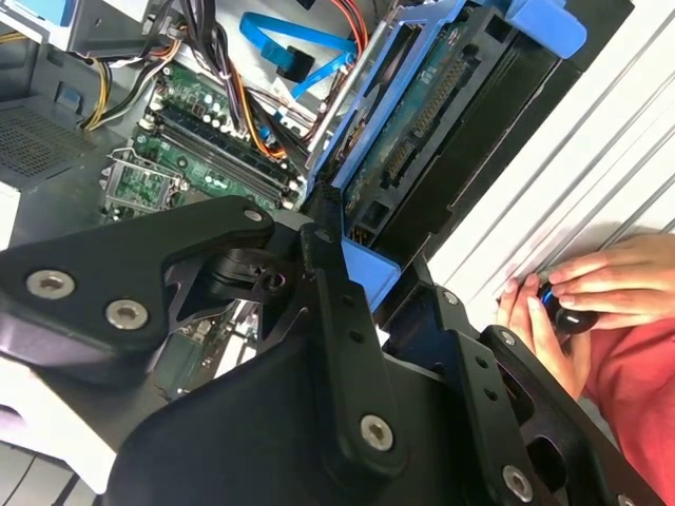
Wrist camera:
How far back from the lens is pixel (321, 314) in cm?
8cm
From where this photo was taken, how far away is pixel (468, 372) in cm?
9cm
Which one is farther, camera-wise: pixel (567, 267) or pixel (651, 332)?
pixel (651, 332)
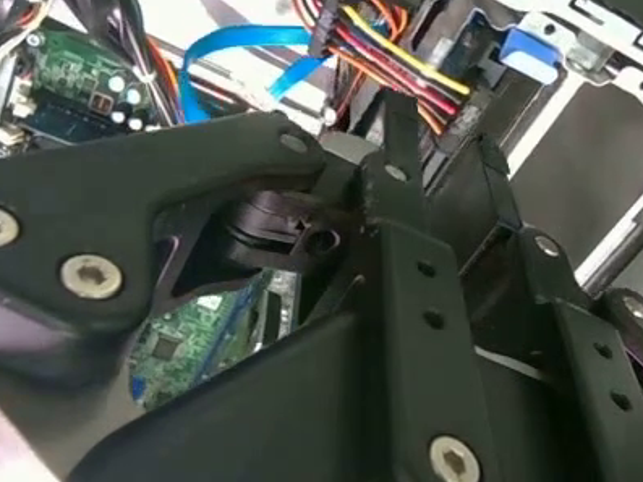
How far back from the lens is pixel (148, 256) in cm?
8cm
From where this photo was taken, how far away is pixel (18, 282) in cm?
7cm
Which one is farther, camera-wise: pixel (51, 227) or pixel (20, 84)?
pixel (20, 84)
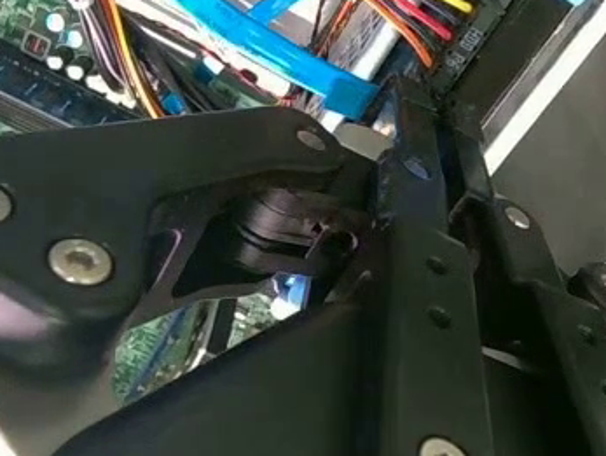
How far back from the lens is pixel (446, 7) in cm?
15cm
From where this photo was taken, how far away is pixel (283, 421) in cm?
7cm
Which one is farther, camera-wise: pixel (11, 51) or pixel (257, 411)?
pixel (11, 51)
